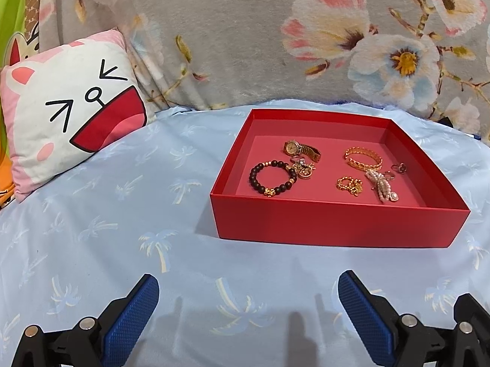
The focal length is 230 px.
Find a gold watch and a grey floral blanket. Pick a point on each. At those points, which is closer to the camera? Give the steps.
Gold watch: pixel (301, 148), depth ≈ 31.7 cm
Grey floral blanket: pixel (283, 39), depth ≈ 36.5 cm
Comparison: 31.7 < 36.5
Closer to the camera: gold watch
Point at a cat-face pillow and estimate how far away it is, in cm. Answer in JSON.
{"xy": [70, 111], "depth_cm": 31.7}
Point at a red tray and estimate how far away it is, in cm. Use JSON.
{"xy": [336, 226], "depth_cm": 17.2}
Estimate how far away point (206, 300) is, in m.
0.156
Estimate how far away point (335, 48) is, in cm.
35.3
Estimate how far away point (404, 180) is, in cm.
25.8
